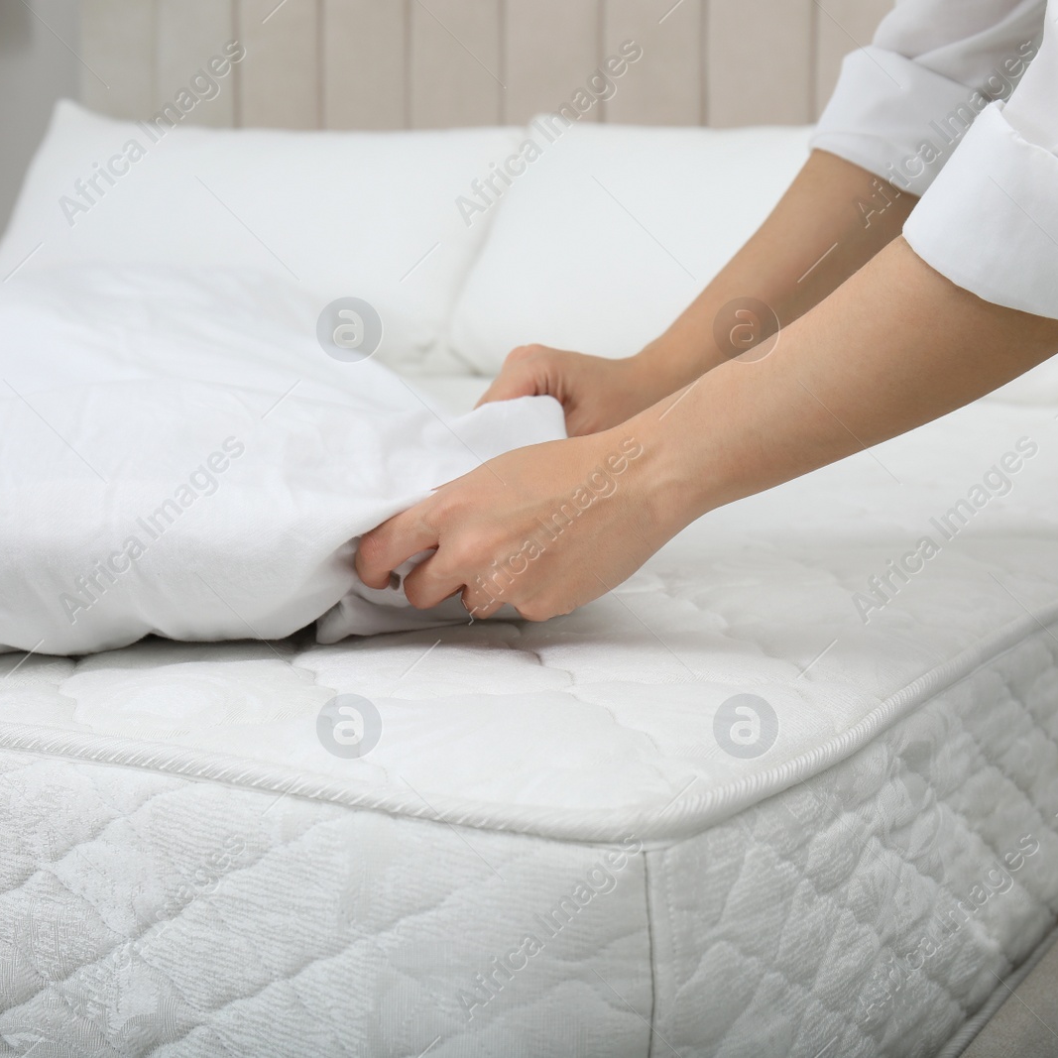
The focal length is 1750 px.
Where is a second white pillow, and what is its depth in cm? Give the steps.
Position in the image: (612, 233)
Endpoints: (450, 328), (806, 129)
Size in the image = √((806 - 450)² + (328 - 129)²) = 408 px
True size ≈ 47.9 cm
Depth = focal length · true size / size in the image = 1750 · 47.9 / 408 = 205.5 cm
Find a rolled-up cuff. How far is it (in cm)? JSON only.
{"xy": [1039, 237], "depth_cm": 96.8}
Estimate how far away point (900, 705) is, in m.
1.008
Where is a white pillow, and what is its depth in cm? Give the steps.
Position in the image: (268, 209)
Endpoints: (25, 185), (482, 233)
Size in the image = √((482 - 25)² + (233 - 185)²) = 460 px
True size ≈ 59.4 cm
Depth = focal length · true size / size in the image = 1750 · 59.4 / 460 = 226.0 cm
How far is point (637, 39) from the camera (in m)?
2.488
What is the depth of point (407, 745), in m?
0.944
